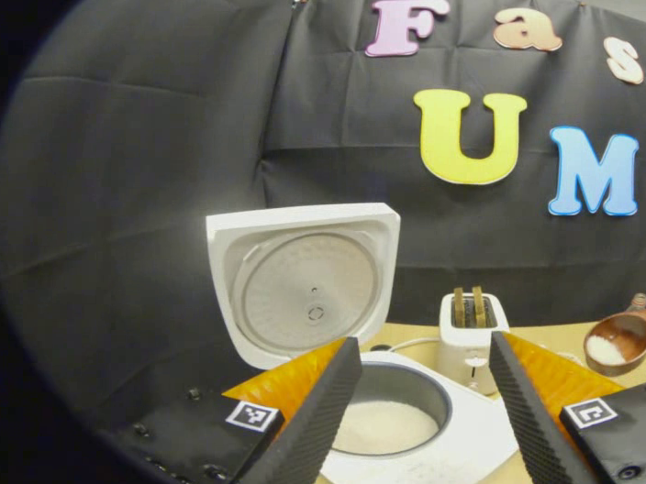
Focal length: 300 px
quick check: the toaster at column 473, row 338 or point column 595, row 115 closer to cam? the toaster at column 473, row 338
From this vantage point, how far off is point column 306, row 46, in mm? 886 mm
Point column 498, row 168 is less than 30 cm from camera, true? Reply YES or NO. NO
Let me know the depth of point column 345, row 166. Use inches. 35.6 in
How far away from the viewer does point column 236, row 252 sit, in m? 0.311 m
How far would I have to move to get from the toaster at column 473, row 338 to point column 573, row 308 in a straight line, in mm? 619 mm
